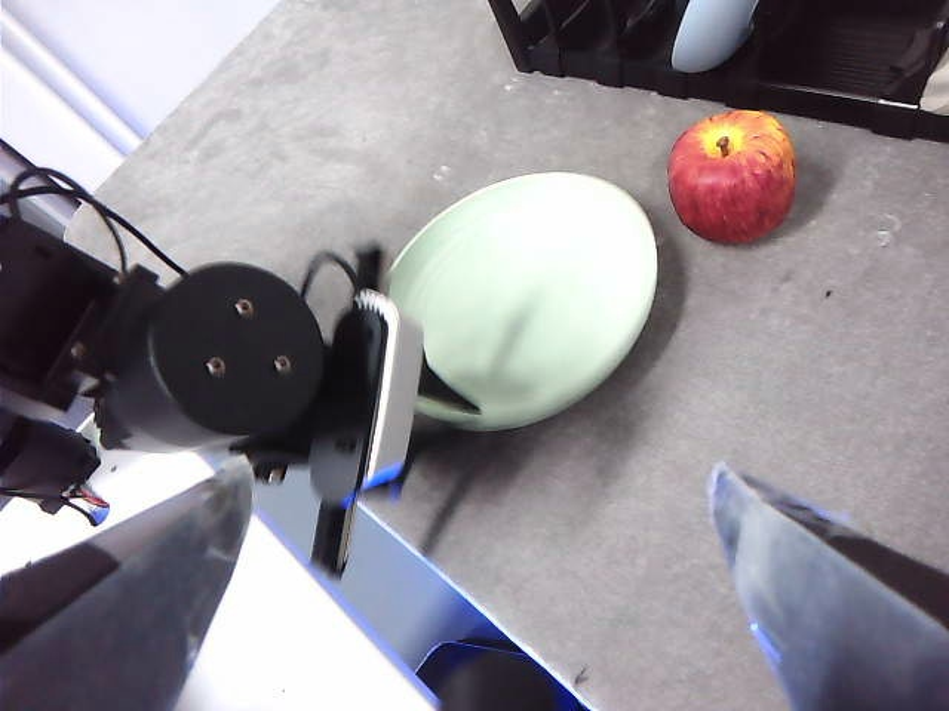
> Before approaching the apple, how far must I move horizontally and vertically to be lined up?
To center the apple on the tool axis, the gripper moves 13.6 centimetres right and 3.0 centimetres up.
> What's the lateral misalignment of the plate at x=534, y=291 relative to the jaws?
The left/right displacement of the plate relative to the tool tip is 3.4 centimetres right.
> Is the apple beyond where the jaws end up after a 50 centimetres advance along their pointing direction? Return a boolean.
False
> gripper pushed 73 centimetres where it points... still short of the plate? Return a boolean.
False
